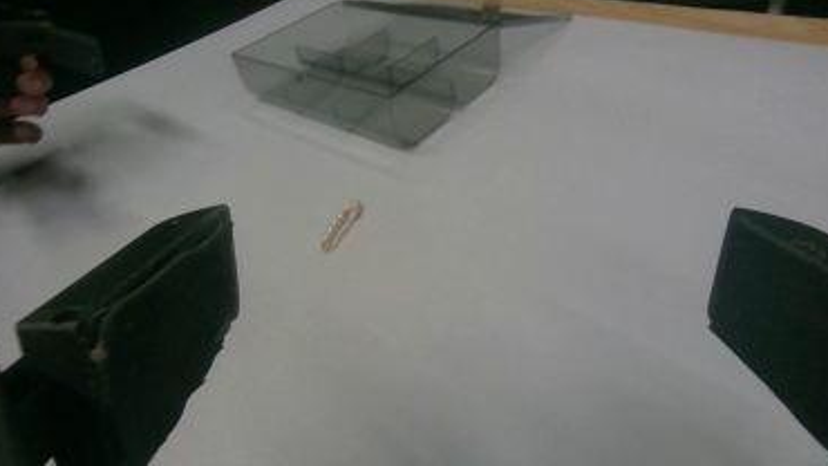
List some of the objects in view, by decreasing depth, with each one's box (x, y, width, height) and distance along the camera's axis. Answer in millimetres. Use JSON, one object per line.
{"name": "transparent gray plastic box", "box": [233, 0, 266, 148], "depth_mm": 386}
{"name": "copper paper clip", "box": [322, 202, 41, 49], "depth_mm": 280}

